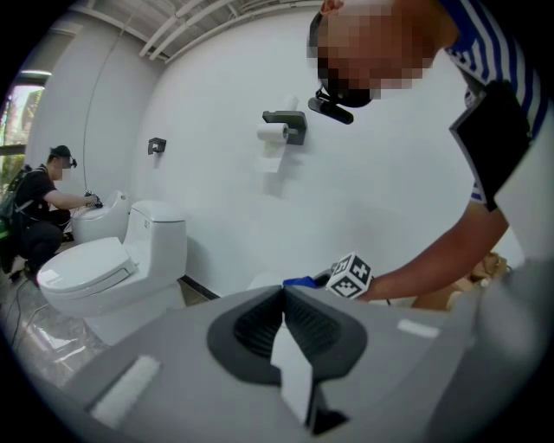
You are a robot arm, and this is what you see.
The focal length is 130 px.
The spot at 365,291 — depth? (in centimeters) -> 25.5 cm
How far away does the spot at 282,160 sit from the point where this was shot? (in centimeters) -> 54.5 cm
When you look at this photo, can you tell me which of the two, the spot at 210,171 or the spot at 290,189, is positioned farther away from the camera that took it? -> the spot at 210,171
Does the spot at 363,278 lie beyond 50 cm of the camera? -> no
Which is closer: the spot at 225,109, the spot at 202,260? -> the spot at 225,109
